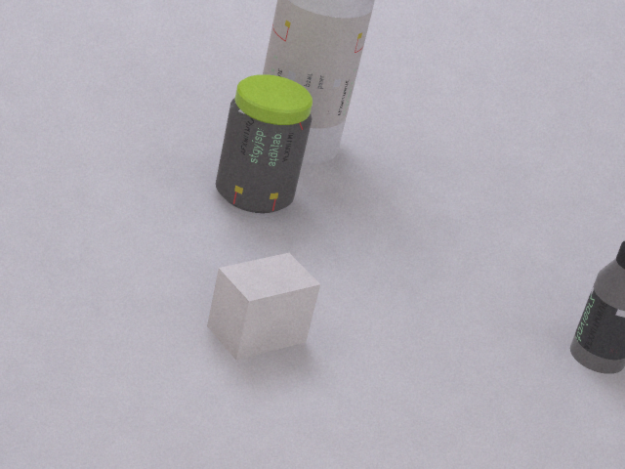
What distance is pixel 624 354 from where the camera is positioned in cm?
111.5

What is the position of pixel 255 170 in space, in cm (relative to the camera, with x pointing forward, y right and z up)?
(119.0, -5.0, 5.6)

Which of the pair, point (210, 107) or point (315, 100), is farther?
point (210, 107)

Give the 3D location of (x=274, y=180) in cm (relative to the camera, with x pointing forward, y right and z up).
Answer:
(119.7, -3.3, 4.8)

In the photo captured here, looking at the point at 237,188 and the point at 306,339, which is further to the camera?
the point at 237,188

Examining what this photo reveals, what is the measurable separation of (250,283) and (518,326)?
257 mm

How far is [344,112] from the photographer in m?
1.304

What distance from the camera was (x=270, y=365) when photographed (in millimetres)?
1042

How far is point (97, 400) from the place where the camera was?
0.970 meters

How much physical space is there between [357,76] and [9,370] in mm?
642

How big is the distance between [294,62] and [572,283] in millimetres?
324

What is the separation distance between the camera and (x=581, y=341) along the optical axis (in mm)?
1121

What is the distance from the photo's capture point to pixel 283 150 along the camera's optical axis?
3.879 feet

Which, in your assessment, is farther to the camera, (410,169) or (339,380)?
(410,169)

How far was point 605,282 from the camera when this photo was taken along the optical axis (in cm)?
109.0

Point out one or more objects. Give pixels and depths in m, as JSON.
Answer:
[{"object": "jar", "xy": [264, 144], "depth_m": 1.175}]

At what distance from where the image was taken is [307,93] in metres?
1.198

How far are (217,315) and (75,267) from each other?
0.429 feet
